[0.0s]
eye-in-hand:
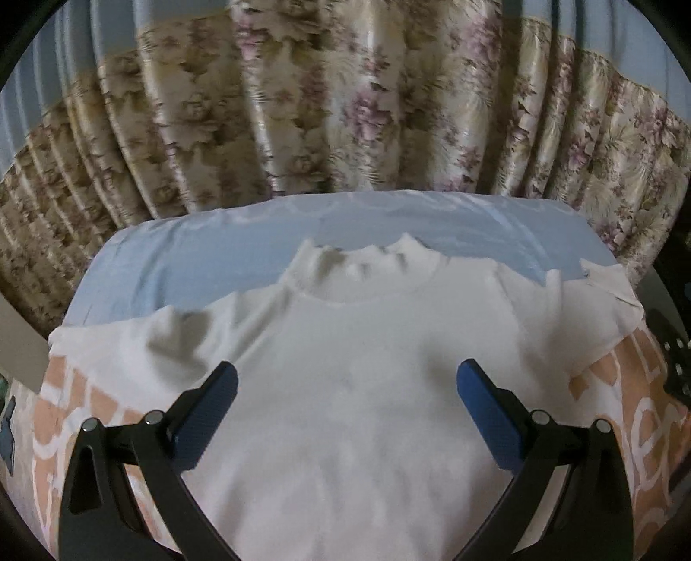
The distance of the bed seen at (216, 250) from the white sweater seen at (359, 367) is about 10.1 inches.
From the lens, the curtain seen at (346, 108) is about 18.2 inches away.
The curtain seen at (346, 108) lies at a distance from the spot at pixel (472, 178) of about 12.3 inches.
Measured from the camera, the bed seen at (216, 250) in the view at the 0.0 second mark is 13.5 inches away.
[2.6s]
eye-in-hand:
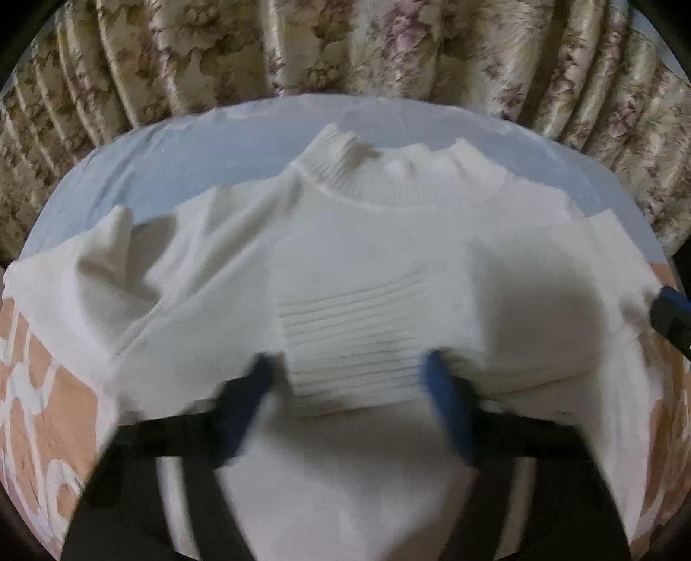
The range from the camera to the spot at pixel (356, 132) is 8.9 inches.
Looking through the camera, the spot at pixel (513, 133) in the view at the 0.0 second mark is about 16.9 inches away.
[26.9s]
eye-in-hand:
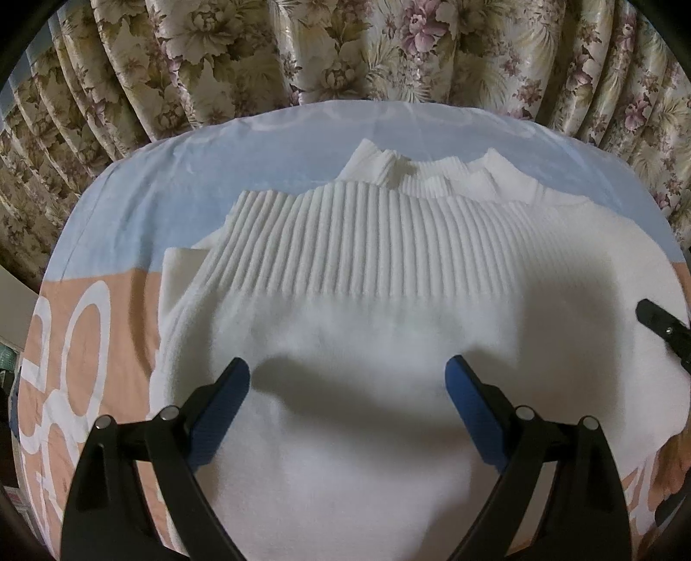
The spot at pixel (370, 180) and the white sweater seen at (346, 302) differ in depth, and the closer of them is the white sweater seen at (346, 302).
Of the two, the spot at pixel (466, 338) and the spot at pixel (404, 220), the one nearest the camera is the spot at pixel (466, 338).
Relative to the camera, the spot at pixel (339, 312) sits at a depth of 5.3 inches.
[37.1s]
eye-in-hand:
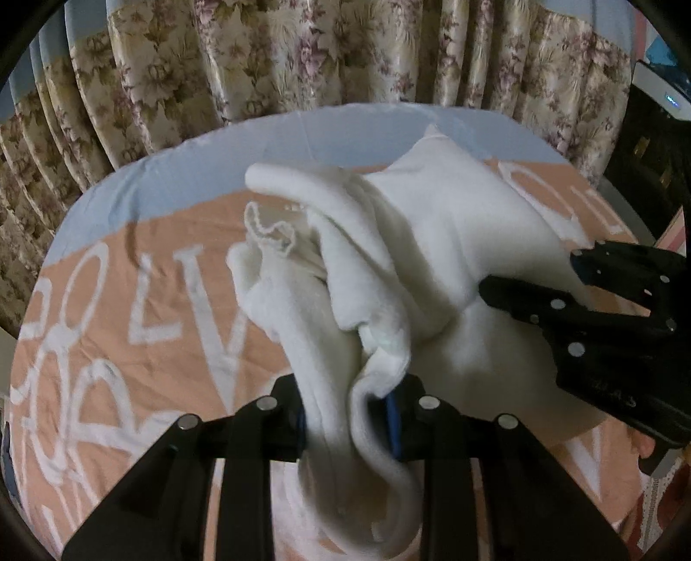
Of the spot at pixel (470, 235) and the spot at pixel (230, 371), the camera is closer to the spot at pixel (470, 235).
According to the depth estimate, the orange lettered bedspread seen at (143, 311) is 7.3 inches from the camera.
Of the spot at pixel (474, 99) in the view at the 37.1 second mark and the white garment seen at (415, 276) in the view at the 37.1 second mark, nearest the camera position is the white garment seen at (415, 276) in the view at the 37.1 second mark.
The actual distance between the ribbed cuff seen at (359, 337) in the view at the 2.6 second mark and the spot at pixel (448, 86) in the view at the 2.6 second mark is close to 22.1 inches.
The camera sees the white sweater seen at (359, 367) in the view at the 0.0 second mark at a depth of 8.7 inches.
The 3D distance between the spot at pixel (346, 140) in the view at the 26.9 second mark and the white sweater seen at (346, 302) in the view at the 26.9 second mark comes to 7.1 inches.
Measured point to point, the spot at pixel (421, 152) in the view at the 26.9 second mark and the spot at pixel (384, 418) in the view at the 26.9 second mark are 8.8 inches apart.
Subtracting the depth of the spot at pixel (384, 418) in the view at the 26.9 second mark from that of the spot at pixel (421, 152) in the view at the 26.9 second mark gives 4.3 inches.
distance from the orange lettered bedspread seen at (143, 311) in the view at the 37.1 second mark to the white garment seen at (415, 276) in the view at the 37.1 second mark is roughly 8.9 inches
